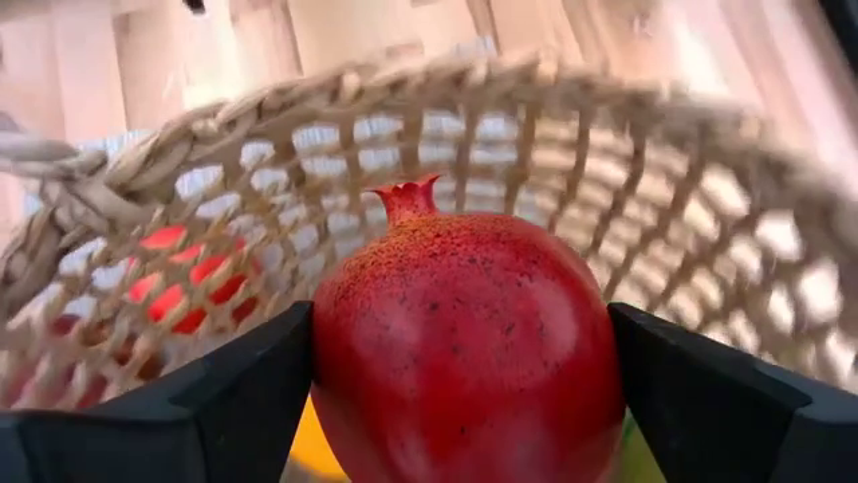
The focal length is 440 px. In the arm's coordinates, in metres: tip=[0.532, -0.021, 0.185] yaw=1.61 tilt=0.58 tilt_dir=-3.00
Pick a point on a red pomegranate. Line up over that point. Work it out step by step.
Red pomegranate: at (461, 334)
Going straight down, the gripper lands at: (468, 317)
Error right in the image: about -0.002 m
Error up in the image: about -0.005 m
Image right, in the arm's axes = (cos(yaw), sin(yaw)) = (cos(1.61), sin(1.61)) = (-0.039, 0.999)
Image up, in the arm's axes = (-sin(yaw), cos(yaw)) = (-0.999, -0.039)
Move = error right * image right + error up * image up = -0.002 * (-0.039, 0.999) + (-0.005) * (-0.999, -0.039) = (0.005, -0.002) m
Target = tip + move = (0.532, -0.021) + (0.005, -0.002) = (0.537, -0.023) m
Length of the move = sqrt(0.005^2 + (-0.002)^2) = 0.005 m
Lined up to begin with (within 0.02 m)? 0.005 < 0.02, so yes
